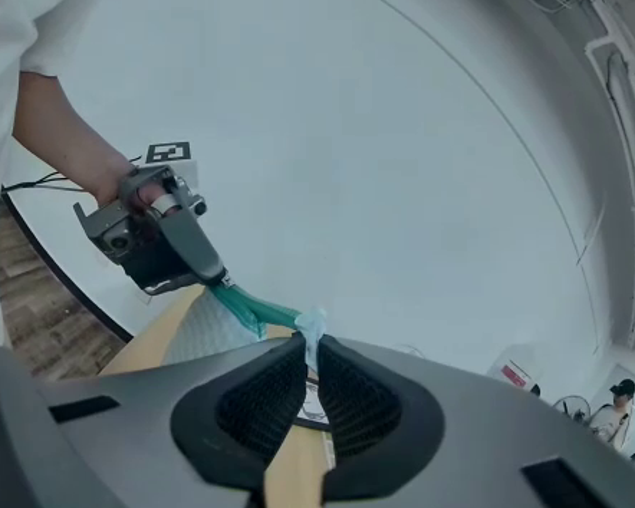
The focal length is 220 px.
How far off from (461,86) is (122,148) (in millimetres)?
1564

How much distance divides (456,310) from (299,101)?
4.082 ft

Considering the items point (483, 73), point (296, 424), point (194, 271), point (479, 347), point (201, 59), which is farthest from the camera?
point (479, 347)

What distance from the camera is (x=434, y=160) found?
81.8 centimetres

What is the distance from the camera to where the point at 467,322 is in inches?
42.34

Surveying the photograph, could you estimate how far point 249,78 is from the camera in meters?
0.659

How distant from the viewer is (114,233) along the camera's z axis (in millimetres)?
177

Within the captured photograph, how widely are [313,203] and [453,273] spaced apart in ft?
2.484

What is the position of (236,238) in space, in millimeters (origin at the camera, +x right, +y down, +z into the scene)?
(-322, -56, 827)

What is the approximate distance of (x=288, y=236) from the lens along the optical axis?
844 millimetres

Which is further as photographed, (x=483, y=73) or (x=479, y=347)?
(x=479, y=347)

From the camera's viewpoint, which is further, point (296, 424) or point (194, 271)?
point (296, 424)

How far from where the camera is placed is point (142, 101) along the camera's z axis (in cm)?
62.6

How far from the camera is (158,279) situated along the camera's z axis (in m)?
0.210

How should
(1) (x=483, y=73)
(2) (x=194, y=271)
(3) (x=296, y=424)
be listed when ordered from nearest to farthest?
(2) (x=194, y=271) < (3) (x=296, y=424) < (1) (x=483, y=73)

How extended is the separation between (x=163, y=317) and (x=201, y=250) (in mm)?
376

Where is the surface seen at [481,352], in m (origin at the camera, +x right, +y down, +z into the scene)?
(1.053, 0.658, 1.171)

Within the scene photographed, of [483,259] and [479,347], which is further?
[479,347]

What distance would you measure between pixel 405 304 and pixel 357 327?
0.253 meters

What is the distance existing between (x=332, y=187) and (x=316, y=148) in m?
0.162

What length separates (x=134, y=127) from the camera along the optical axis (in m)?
0.652

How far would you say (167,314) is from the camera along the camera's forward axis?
450 millimetres

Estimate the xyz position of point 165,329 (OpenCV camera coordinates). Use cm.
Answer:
(-33.1, 17.4, 41.4)
